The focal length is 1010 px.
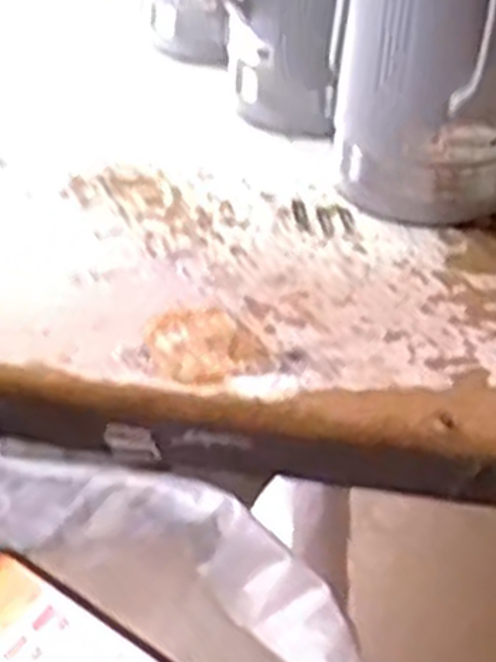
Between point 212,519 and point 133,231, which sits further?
point 133,231

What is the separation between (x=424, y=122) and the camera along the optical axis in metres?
0.76

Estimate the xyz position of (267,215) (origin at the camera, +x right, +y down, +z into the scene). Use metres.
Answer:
(0.016, -0.095, 0.835)

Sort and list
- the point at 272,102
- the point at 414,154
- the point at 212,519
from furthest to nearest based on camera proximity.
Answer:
the point at 272,102 > the point at 414,154 > the point at 212,519

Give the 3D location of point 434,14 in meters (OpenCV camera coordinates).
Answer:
(0.133, -0.224, 0.702)

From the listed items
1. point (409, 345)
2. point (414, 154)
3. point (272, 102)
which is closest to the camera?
point (409, 345)

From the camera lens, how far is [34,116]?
37.00 inches

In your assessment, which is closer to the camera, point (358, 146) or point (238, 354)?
point (238, 354)

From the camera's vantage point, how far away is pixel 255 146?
925 mm

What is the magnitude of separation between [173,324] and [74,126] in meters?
0.32

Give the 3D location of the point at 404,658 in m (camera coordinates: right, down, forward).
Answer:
(0.141, 0.292, 0.929)

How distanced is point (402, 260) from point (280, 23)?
266mm

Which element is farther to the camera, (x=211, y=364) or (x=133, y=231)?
(x=133, y=231)

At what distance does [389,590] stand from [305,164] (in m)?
0.39

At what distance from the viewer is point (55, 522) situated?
63.8 centimetres

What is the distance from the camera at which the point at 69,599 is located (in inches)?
24.09

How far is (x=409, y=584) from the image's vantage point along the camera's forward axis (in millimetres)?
915

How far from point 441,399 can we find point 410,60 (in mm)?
261

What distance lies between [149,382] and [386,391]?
5.93 inches

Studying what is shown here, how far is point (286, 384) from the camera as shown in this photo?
0.65 metres

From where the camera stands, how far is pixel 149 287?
2.378 ft

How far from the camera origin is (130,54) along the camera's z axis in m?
1.08

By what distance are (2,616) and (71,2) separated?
2.743 ft
